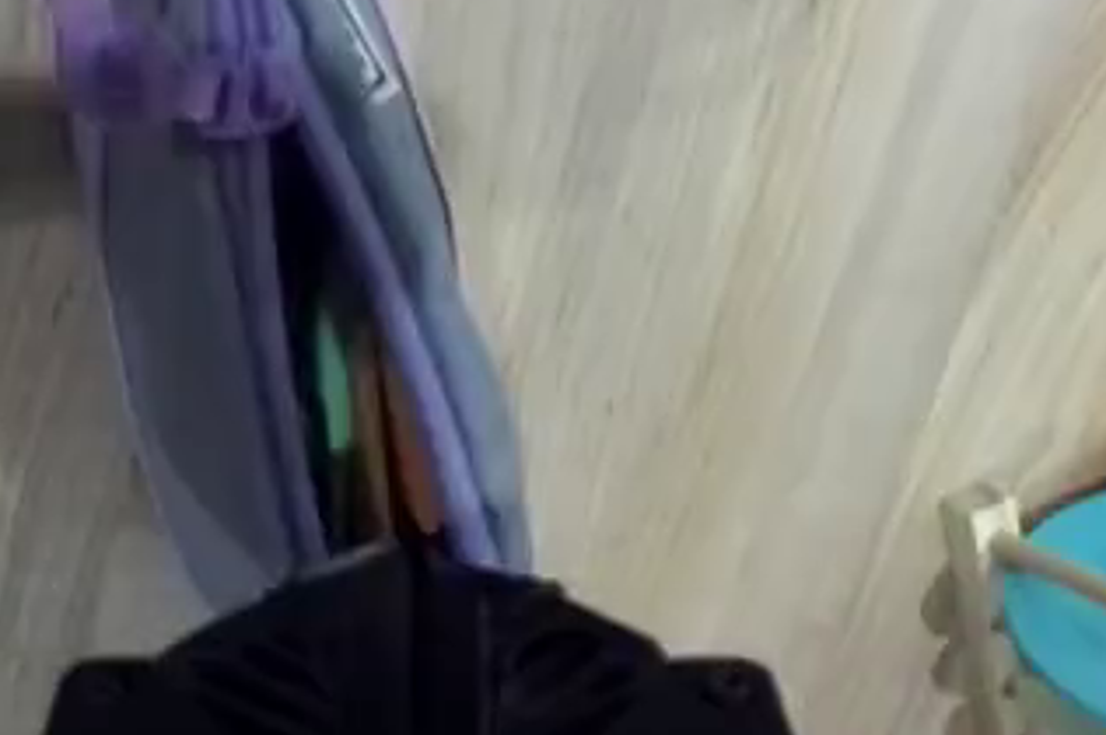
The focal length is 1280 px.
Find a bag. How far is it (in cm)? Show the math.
Position in the image: (313, 397)
Edges: (106, 265), (442, 195)
Apparent span = sqrt((442 - 106)^2 + (265 - 195)^2) = 343 px
True span ≈ 6.4 cm
Distance = focal length * true span / apparent span = 1280 * 6.4 / 343 = 23.9 cm
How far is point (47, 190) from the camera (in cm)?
29.7
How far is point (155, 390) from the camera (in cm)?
23.6
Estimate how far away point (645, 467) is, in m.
0.364
